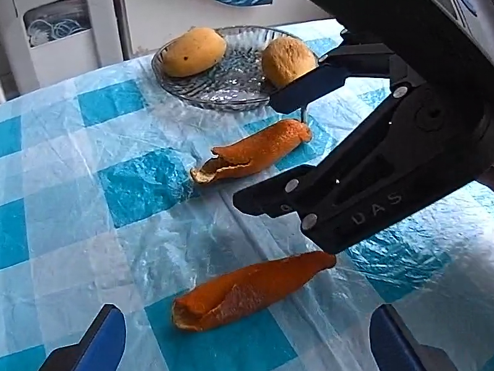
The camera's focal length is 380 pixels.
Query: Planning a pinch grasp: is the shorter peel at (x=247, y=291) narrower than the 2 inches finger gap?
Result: yes
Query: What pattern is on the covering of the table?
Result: It has a checked pattern of blue and white squares.
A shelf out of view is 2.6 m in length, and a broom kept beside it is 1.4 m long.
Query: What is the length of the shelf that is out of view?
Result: 2.6 m
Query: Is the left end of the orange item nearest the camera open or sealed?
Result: Its left end is open, showing a hollow inside.
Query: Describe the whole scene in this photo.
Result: Two hollow, orange, peel-like pieces lie on a blue and white checked table covering. Behind them is a clear glass dish with two yellowish, rounded items, and pale furniture stands in the background. Black gripper parts reach in from the right and the bottom edge.
